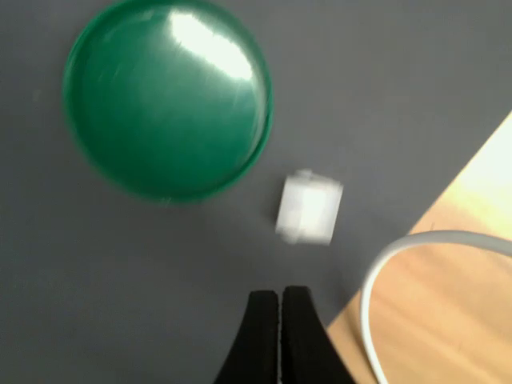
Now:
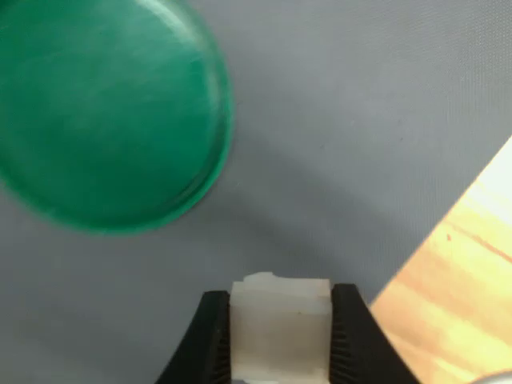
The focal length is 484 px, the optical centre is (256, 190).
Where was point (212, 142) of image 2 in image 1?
[252, 138]
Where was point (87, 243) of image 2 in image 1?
[140, 216]
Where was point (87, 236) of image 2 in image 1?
[141, 209]
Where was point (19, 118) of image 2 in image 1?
[103, 109]
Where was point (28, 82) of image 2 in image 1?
[115, 82]
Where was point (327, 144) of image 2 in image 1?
[340, 147]
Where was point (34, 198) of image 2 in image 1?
[104, 173]
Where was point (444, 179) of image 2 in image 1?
[427, 181]
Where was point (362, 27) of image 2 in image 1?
[372, 62]
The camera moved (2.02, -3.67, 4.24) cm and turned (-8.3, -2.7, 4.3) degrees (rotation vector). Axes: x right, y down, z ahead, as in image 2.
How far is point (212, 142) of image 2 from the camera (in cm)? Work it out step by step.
Match in image 1: (252, 138)
Lens distortion: small
With the camera's turn undone = (252, 138) rotated by (8.3, 2.7, -4.3) degrees = (268, 65)
Parallax in y = 65 − 142 = -77 px
Pixels from centre = 65 − 190 = -125 px
Depth = (focal length × move down − pixels from centre × move ahead) ÷ parallax = (484 × (-3.67) − (-125) × 4.24) ÷ (-77) = (-1776.28 − (-530)) ÷ (-77) = -1246.28 ÷ (-77) = 16.2 cm
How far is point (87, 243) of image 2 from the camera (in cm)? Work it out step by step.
Match in image 1: (140, 216)
Lens distortion: small
With the camera's turn undone = (140, 216) rotated by (8.3, 2.7, -4.3) degrees = (163, 154)
Parallax in y = 154 − 243 = -89 px
Pixels from centre = 154 − 190 = -36 px
Depth = (focal length × move down − pixels from centre × move ahead) ÷ parallax = (484 × (-3.67) − (-36) × 4.24) ÷ (-89) = (-1776.28 − (-152.64)) ÷ (-89) = -1623.64 ÷ (-89) = 18.2 cm
